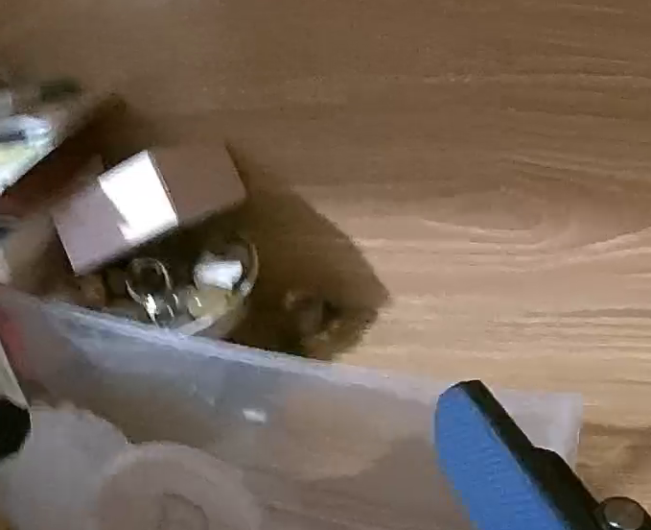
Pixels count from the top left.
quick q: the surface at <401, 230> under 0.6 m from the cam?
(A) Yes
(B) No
A
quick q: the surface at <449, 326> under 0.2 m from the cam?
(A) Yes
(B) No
B
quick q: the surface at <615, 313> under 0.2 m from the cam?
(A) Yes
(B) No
B
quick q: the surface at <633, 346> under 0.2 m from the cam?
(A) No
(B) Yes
A
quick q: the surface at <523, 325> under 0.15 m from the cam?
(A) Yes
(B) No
B
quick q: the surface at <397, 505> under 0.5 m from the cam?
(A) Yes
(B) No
A
